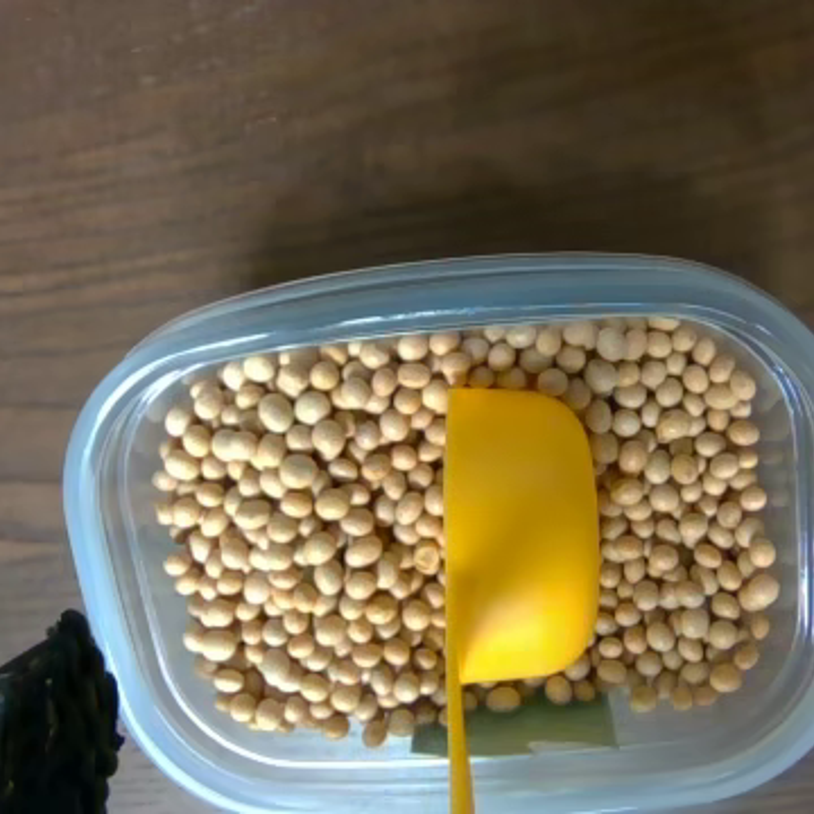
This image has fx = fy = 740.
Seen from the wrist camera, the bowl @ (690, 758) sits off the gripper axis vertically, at 7 cm down.
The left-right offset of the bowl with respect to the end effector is 5 cm to the right.
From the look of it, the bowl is 17 cm from the camera.
